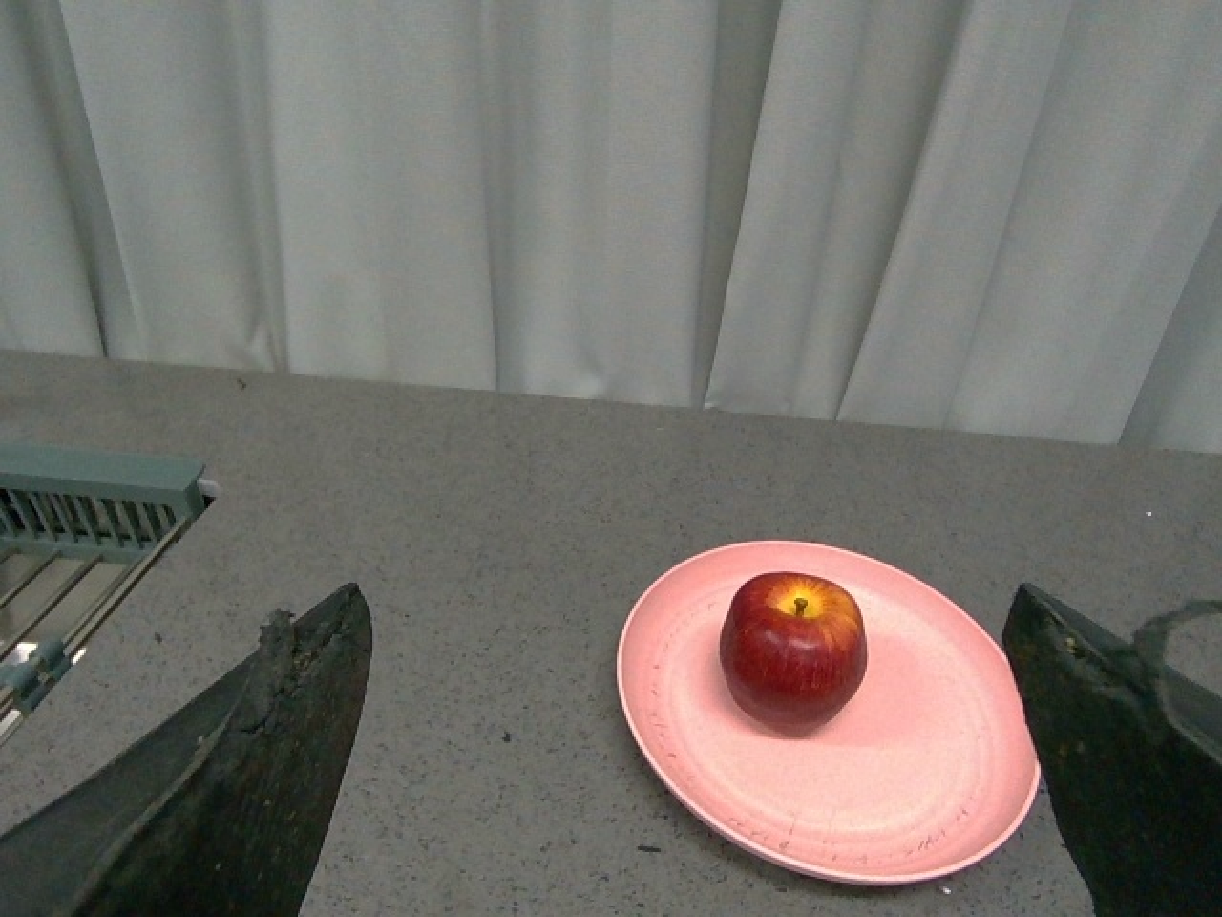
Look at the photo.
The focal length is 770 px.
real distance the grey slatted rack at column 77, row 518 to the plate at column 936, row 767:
0.665 m
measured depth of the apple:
0.376 m
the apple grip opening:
0.073 m
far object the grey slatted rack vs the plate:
The grey slatted rack
